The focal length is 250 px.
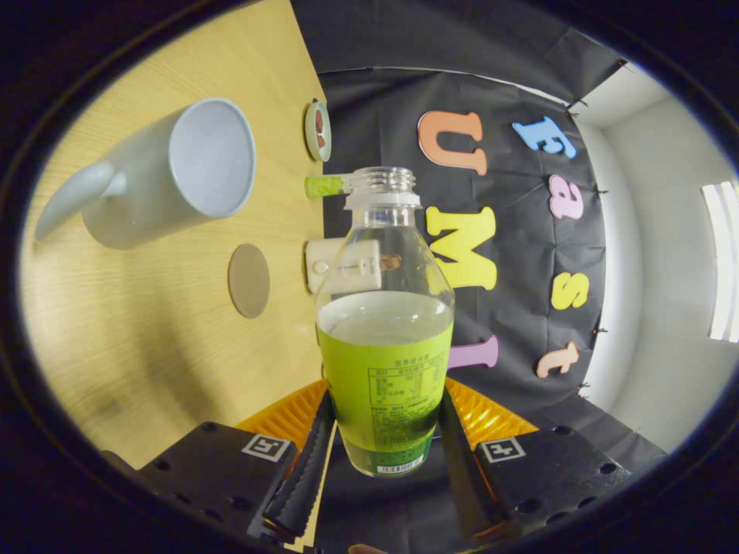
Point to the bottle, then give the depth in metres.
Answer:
(385, 332), 0.091 metres

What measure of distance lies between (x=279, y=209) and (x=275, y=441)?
50.6cm

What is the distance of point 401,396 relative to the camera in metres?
0.093

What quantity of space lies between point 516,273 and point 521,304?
0.149 m

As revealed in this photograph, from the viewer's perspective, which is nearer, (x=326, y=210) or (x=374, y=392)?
(x=374, y=392)

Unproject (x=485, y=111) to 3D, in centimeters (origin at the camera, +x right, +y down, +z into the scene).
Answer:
(47.5, -83.0, 74.2)

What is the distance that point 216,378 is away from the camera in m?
0.227

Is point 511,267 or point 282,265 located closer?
point 282,265

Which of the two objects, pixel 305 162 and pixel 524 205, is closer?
pixel 305 162

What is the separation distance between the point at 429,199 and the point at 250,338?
2.433 ft

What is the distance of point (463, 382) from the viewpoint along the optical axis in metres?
0.877

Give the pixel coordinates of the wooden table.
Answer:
(145, 338)

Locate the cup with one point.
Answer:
[168,173]

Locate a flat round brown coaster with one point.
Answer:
(248, 281)

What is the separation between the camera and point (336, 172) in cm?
77.1

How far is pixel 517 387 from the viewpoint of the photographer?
86.9 cm

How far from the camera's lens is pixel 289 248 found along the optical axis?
0.544 m

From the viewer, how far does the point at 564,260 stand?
2.722ft

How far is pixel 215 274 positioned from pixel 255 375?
183 mm

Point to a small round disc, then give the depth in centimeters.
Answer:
(317, 131), 58.7 centimeters

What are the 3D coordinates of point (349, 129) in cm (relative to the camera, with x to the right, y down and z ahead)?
(-8.5, -61.3, 74.5)

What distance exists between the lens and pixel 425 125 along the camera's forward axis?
75.1 cm
